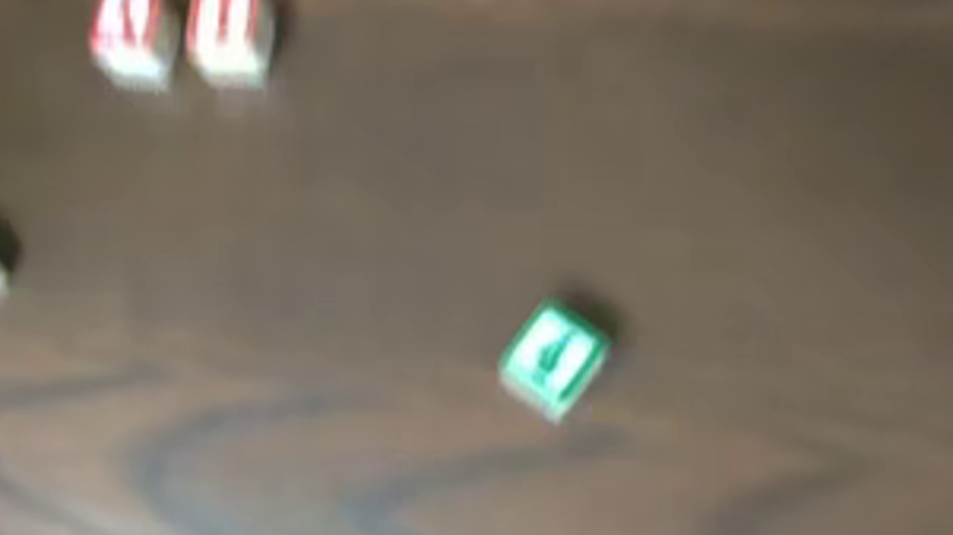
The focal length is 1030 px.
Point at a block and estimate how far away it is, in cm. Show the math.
Location: (552, 359)
Edge pixels: (522, 401), (582, 319)
Size in pixels = √((582 - 522)² + (401 - 319)²) = 102 px
Physical size ≈ 3.8 cm
Depth = focal length × physical size / size in pixels = 1030 × 3.8 / 102 = 38.4 cm
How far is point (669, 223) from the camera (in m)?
0.42
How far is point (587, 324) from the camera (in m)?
0.41
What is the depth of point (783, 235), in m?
0.41
